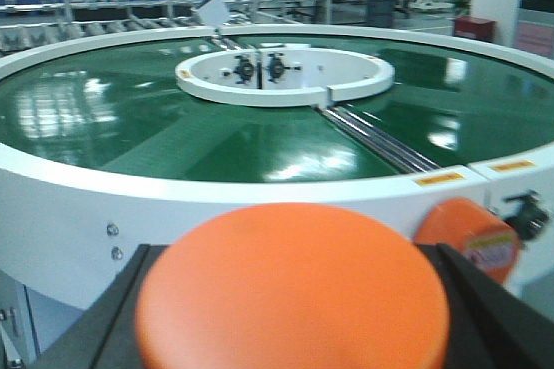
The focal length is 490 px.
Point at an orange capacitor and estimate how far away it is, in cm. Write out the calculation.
Location: (293, 299)
Edges: (137, 303), (447, 303)
Size in pixels = 447 − 137 = 310 px
Real size ≈ 5.3 cm
Depth = focal length × real size ÷ size in pixels = 490 × 5.3 ÷ 310 = 8.4 cm
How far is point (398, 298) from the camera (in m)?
0.08
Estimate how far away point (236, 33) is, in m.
2.10
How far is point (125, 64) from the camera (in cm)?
159.5
